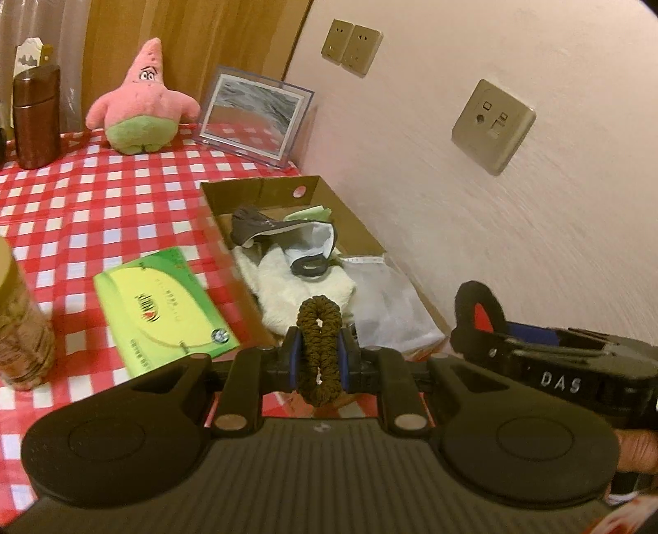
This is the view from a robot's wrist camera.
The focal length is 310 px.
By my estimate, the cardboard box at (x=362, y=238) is 18.3 in from the camera.
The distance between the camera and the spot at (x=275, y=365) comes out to 3.7 in.
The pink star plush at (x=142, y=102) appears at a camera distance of 17.4 in.
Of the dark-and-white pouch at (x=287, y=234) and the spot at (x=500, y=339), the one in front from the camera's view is the spot at (x=500, y=339).
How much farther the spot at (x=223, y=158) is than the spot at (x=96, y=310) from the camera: 12.0 in.
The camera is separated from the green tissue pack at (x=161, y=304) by 9.4 in.
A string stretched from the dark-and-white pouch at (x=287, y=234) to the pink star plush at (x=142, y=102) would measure 15.3 in.
